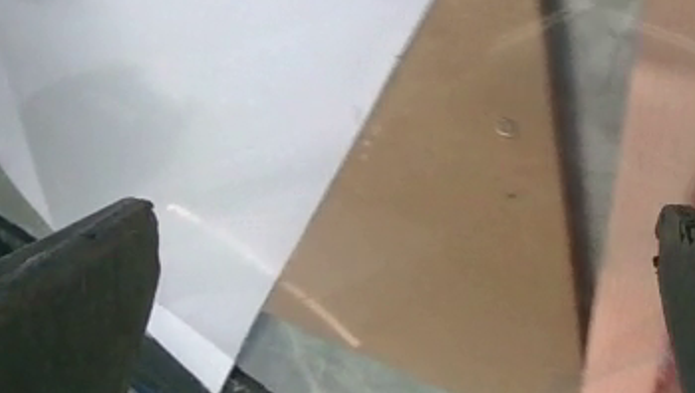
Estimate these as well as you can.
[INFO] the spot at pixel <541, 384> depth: 24 cm
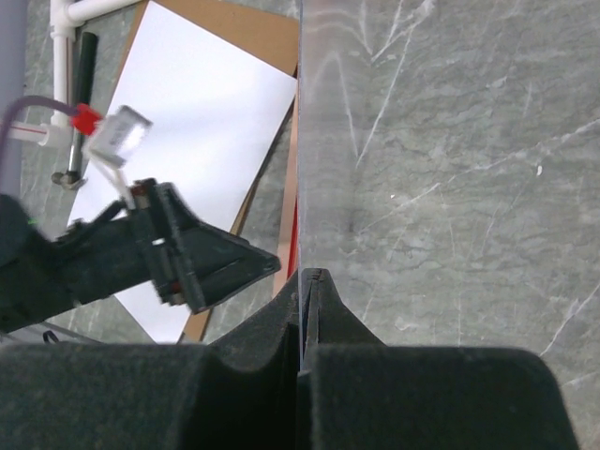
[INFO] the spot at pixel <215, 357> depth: 4 cm
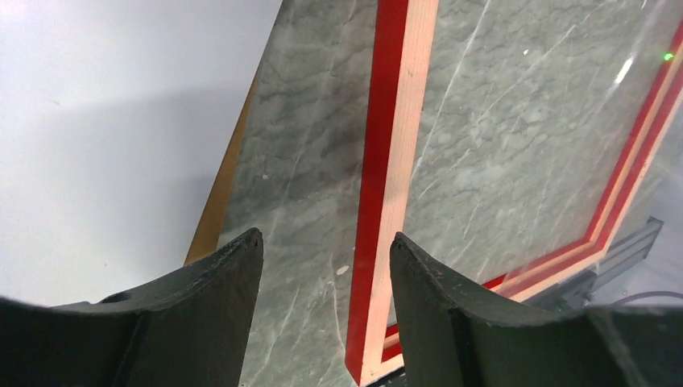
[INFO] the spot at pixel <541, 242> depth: 34 cm
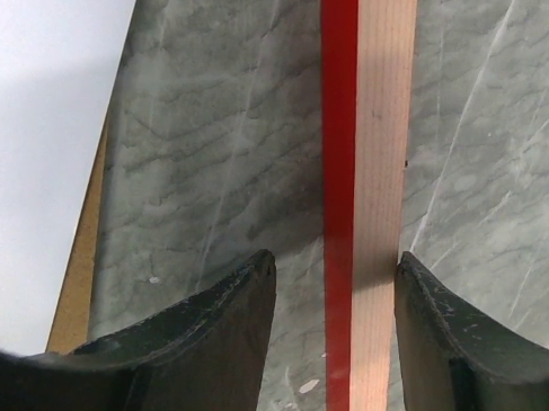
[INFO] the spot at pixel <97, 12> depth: 10 cm
